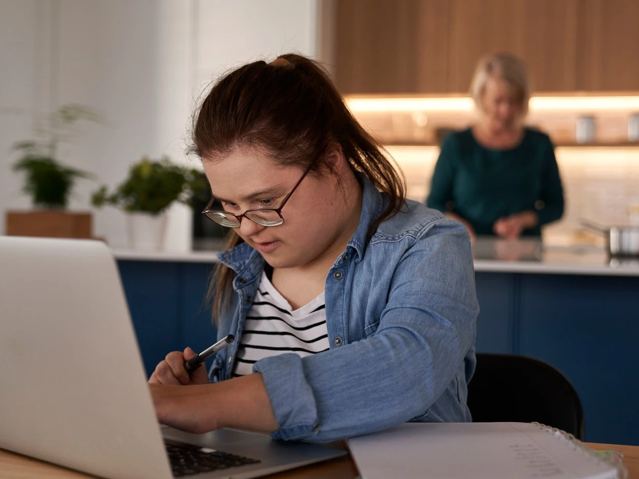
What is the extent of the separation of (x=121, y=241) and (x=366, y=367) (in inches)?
155

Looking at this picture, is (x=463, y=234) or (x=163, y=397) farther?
(x=463, y=234)

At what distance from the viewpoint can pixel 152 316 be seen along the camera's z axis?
2786 millimetres

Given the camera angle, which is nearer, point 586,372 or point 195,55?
point 586,372

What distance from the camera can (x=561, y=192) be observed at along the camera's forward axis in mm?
3256

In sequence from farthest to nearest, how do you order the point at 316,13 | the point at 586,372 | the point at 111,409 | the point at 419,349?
the point at 316,13
the point at 586,372
the point at 419,349
the point at 111,409

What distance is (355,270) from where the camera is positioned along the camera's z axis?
3.64 feet

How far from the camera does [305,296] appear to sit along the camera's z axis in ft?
3.94

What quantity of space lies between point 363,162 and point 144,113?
3.76m

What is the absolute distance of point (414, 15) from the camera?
4691 millimetres

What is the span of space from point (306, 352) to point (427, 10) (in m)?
3.90

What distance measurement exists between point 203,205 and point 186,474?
259cm

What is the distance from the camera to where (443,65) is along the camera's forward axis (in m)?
4.66

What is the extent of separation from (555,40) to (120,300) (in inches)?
170

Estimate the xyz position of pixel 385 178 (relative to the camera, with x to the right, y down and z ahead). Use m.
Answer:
(0.10, -0.10, 1.21)

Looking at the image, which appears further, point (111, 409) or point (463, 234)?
point (463, 234)

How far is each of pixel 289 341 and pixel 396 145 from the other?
150 inches

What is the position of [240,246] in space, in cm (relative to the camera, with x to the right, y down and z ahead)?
(-13, 1, 128)

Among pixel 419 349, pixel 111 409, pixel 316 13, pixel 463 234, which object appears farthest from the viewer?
pixel 316 13

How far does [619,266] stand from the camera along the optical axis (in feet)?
7.38

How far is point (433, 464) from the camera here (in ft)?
2.33

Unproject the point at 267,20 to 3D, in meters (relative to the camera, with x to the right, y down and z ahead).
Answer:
(-0.30, -1.27, 4.51)

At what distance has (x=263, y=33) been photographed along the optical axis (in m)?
4.51
